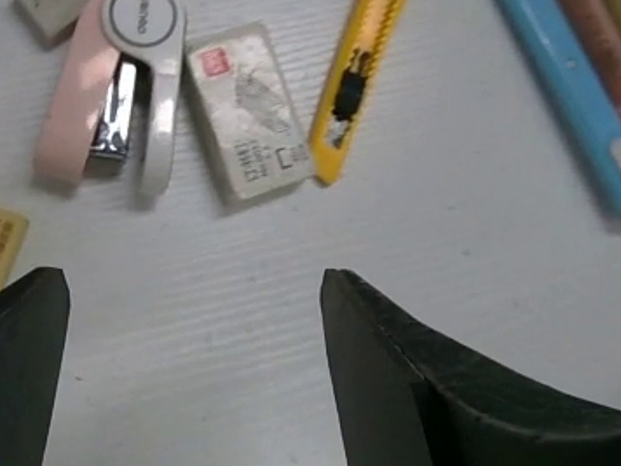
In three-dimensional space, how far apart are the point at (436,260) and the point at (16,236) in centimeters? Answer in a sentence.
As the crow flies, the point at (436,260) to the point at (16,236) is 14.9 centimetres.
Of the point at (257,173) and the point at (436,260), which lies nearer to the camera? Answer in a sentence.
Of the point at (257,173) and the point at (436,260), nearest the camera position is the point at (257,173).
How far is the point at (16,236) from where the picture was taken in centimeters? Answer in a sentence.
The distance between the lens and the point at (16,236) is 20.2 centimetres.
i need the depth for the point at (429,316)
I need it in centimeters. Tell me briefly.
The depth at the point at (429,316) is 25.8 centimetres.
